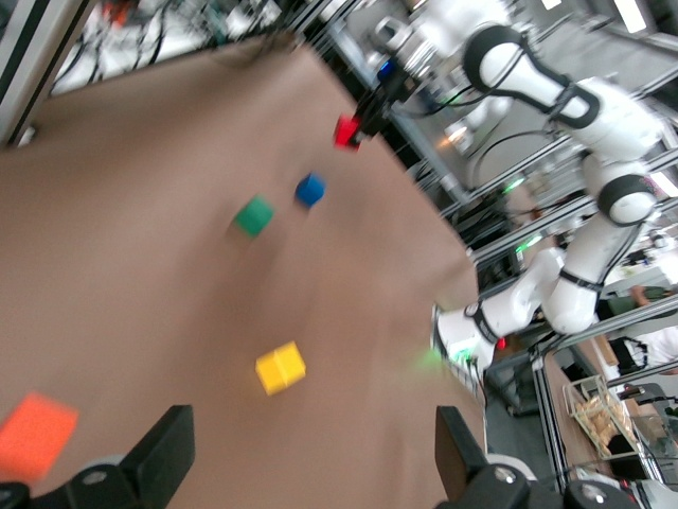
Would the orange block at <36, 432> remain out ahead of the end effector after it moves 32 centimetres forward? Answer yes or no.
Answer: No
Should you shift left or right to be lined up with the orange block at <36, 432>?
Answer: Left.
